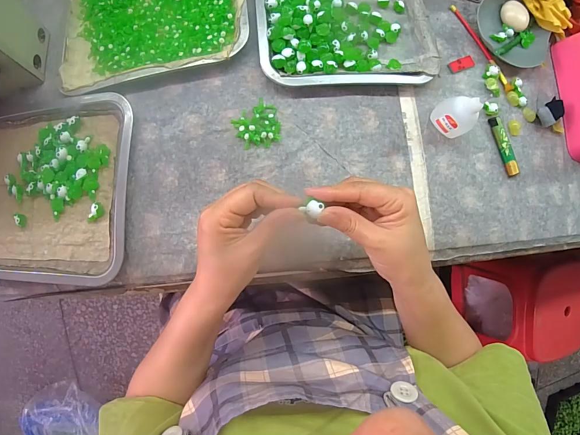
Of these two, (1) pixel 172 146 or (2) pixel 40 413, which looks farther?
(2) pixel 40 413

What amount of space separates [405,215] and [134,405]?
12.27 inches

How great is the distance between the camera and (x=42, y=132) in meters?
0.34

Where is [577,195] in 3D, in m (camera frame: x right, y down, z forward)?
(0.435, -0.045, 0.415)

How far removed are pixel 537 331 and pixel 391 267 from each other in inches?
28.79

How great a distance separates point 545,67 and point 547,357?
730 millimetres

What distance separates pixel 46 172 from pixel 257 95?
0.26 metres

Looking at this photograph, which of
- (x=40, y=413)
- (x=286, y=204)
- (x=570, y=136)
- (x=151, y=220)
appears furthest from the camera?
(x=40, y=413)

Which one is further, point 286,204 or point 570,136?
point 570,136

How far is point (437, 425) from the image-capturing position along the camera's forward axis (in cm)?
21.4

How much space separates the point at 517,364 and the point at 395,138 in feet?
0.95

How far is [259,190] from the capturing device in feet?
0.87

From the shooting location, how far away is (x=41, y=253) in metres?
0.34

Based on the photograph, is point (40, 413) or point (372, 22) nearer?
point (372, 22)

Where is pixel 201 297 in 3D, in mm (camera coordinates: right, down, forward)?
(-74, 65, 285)

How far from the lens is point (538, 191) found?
408 millimetres

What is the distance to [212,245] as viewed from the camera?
266mm

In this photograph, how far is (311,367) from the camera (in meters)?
0.29

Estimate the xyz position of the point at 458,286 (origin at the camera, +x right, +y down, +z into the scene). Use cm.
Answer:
(51.3, 20.3, 99.3)

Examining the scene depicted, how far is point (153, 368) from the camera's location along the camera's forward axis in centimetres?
32.4

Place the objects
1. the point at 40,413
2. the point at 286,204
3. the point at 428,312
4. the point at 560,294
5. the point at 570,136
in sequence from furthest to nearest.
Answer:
the point at 40,413 → the point at 560,294 → the point at 570,136 → the point at 428,312 → the point at 286,204

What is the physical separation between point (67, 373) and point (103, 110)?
107.8 centimetres

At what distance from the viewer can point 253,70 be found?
1.252 feet
